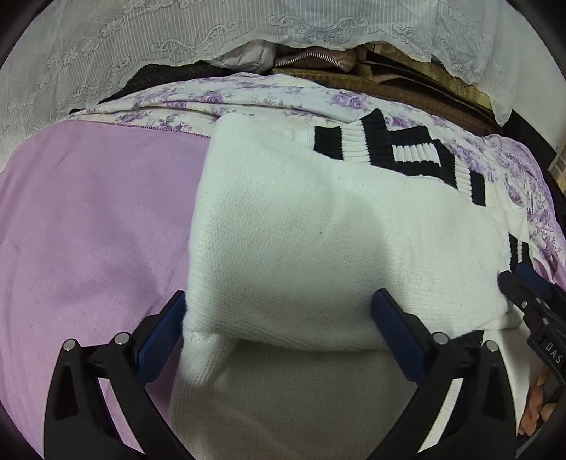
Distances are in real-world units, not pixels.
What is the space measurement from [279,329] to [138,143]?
22.0 cm

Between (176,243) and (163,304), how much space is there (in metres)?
0.04

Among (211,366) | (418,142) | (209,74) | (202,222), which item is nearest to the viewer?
(211,366)

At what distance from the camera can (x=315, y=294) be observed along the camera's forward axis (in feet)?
0.33

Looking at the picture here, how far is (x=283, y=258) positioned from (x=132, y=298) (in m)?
0.09

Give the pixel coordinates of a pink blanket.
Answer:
(88, 230)

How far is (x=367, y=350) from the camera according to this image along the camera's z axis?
0.10 metres

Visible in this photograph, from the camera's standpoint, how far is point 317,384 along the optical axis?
0.09 m

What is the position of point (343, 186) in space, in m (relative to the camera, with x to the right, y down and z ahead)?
(0.042, -0.031, 0.139)

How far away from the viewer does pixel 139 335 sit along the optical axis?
0.07m

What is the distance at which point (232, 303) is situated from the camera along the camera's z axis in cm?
9.0

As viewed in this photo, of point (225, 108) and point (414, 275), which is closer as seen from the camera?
point (414, 275)

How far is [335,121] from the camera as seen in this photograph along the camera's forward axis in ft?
0.60

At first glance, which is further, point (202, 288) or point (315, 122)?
point (315, 122)

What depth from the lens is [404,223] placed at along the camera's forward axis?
124 mm

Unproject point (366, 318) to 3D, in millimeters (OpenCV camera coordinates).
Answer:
(45, 45, 102)

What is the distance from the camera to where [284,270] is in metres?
0.10

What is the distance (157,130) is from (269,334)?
22.7cm

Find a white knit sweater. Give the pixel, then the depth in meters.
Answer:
[318, 230], 0.117 meters
